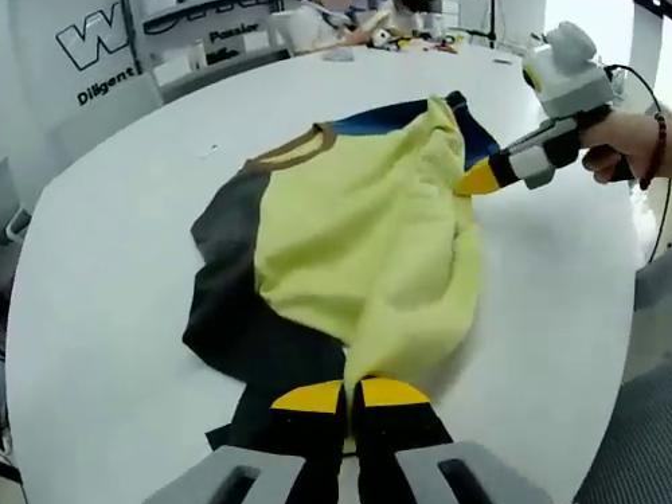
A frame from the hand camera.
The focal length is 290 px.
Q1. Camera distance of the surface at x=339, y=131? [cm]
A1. 39 cm from the camera.

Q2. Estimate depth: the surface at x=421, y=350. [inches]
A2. 5 in from the camera.

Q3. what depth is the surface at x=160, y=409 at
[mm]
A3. Its depth is about 155 mm.

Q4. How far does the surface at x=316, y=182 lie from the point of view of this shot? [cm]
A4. That's 30 cm.

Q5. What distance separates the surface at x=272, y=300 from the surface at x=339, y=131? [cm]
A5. Roughly 28 cm in a straight line.

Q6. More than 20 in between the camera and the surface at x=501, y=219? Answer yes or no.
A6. no

